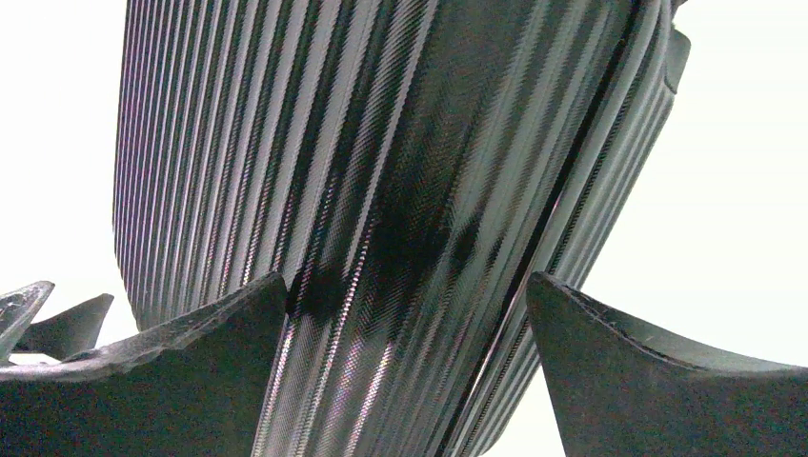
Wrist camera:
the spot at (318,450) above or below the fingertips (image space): below
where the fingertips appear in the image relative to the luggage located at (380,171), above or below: below
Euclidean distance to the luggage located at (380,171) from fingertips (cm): 4.6
